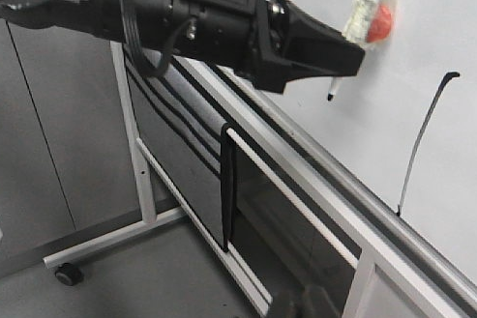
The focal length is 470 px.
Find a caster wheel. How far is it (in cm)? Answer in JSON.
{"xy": [68, 275], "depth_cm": 127.2}
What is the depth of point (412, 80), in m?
0.36
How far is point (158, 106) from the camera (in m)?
0.86
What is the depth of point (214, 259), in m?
1.38
